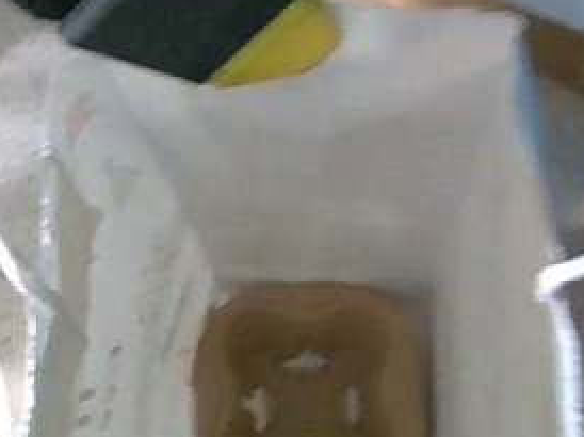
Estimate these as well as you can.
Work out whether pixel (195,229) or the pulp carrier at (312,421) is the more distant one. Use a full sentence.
Comparing how far pixel (195,229) and the pulp carrier at (312,421) are from the camera, the farther is the pulp carrier at (312,421).
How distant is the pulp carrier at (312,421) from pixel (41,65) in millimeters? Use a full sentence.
The pulp carrier at (312,421) lies at a distance from pixel (41,65) of about 280 mm.
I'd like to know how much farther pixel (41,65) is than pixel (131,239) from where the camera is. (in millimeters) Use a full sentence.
The distance from the camera to pixel (41,65) minus the distance to pixel (131,239) comes out to 245 mm.
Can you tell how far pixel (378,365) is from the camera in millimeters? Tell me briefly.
Measured from the camera, pixel (378,365) is 414 mm away.
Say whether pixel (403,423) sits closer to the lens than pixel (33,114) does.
yes
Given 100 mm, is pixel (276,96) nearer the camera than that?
no
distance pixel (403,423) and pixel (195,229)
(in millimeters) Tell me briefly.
Pixel (403,423) and pixel (195,229) are 137 mm apart.
